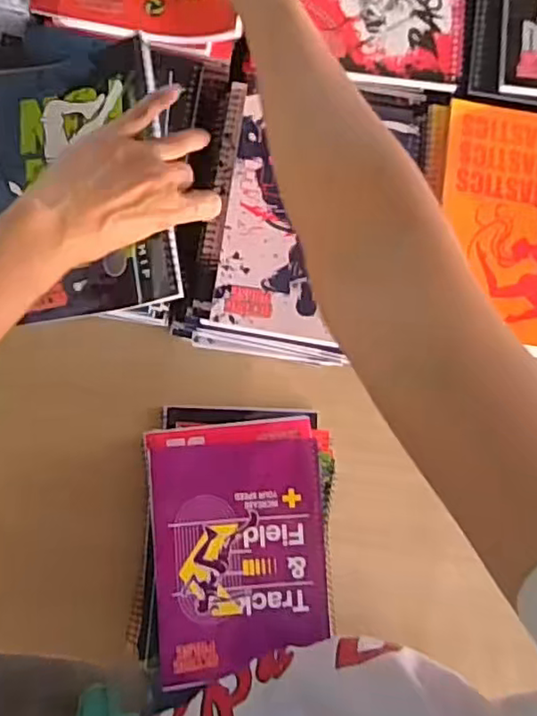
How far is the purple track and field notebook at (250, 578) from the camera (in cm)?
52.2
